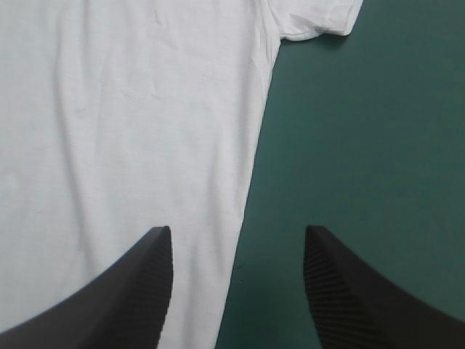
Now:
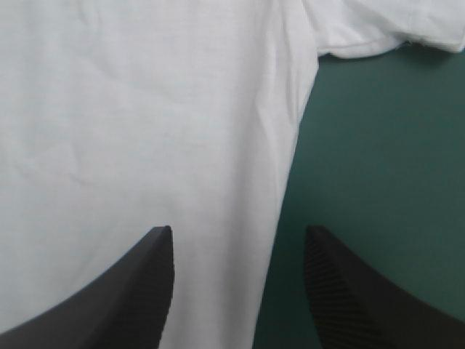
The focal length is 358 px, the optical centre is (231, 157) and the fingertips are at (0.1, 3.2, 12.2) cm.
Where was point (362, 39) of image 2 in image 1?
[300, 31]
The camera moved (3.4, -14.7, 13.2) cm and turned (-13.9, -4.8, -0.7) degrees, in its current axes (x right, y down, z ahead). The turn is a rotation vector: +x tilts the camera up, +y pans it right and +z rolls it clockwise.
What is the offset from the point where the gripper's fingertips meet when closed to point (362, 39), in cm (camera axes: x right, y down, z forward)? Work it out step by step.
Same point in image 1: (300, 31)
Lens distortion: small
Without the rotation = (300, 31) rotated by (13.9, 4.8, 0.7) degrees = (345, -81)
Shift in y = -81 − 39 = -120 px
Pixels from centre = -81 − 157 = -238 px
Depth = (focal length × move down − pixels from centre × move ahead) / shift = (358 × (-14.7) − (-238) × 13.2) / (-120) = (-5262.6 − (-3141.6)) / (-120) = -2121 / (-120) = 17.7 cm
Right of the camera = (x − centre x) × depth / focal length = (362 − 231) × 17.7 / 358 = 6.5 cm
Down from the camera = (y − centre y) × depth / focal length = (39 − 157) × 17.7 / 358 = -5.8 cm
From the fingertips = (right, down, depth) − fingertips = (6.5, -5.8, 17.7) − (0.1, 3.2, 12.2) = (6.4, -9.0, 5.5) cm
Between the fingers? no
